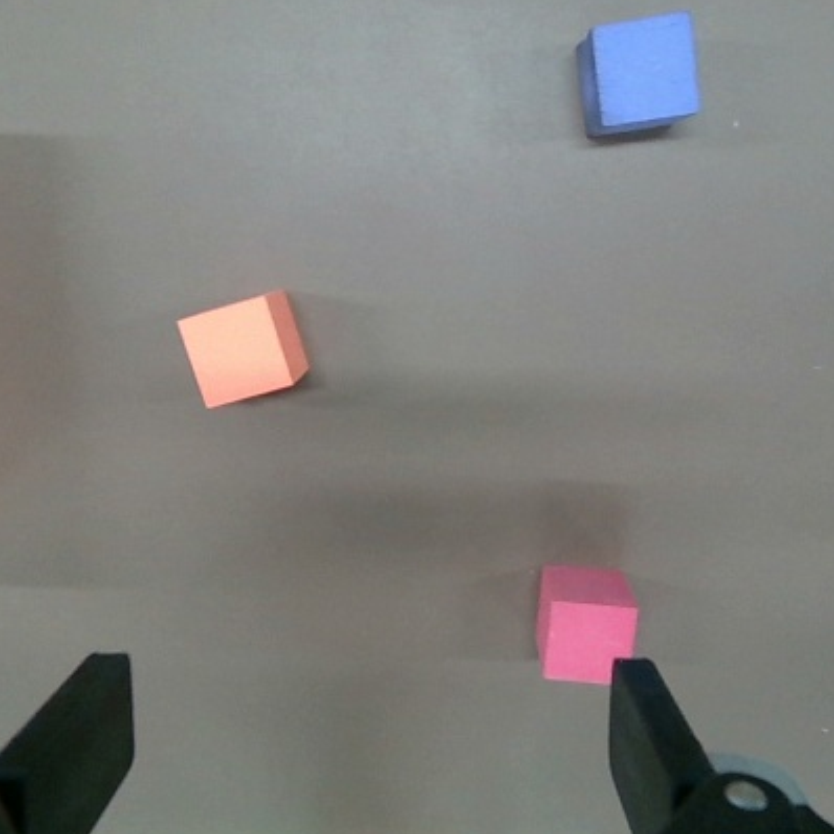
After spinning the image half a turn, is the blue block at pixel (635, 66) on the right-hand side?
no
To shift the view from the orange block at pixel (244, 348) toward the blue block at pixel (635, 66), should the camera pan left or right?
right
